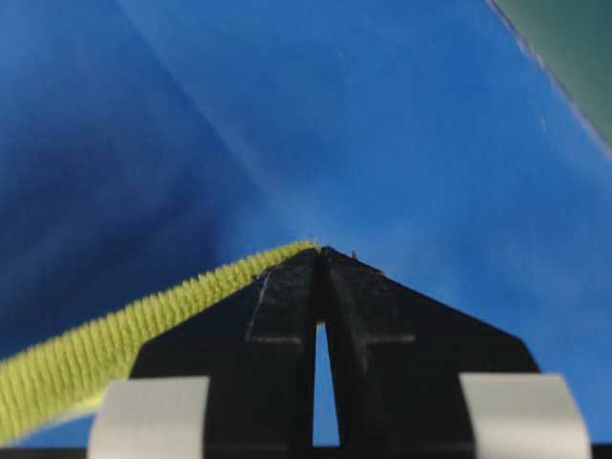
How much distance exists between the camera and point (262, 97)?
0.325m

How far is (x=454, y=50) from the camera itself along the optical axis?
1.118ft

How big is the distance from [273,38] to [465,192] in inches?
5.15

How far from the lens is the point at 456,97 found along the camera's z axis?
1.104 ft

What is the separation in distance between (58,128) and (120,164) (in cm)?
3.6

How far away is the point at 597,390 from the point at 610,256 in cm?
7.1

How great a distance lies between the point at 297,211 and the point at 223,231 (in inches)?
1.55

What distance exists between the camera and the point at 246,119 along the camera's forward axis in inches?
12.71

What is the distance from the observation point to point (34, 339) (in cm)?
29.6

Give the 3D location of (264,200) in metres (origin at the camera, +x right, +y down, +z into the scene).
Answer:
(-0.019, -0.019, 0.317)

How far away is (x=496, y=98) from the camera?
339 millimetres

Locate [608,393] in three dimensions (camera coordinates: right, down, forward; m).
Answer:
(0.158, 0.080, 0.321)

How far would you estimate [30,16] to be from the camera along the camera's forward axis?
318 mm

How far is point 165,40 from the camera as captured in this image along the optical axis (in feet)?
1.063

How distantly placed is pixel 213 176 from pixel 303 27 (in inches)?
3.75

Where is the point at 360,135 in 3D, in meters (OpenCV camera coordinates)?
(0.031, -0.054, 0.328)

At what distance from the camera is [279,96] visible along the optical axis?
0.326 m

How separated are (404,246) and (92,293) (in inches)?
6.19
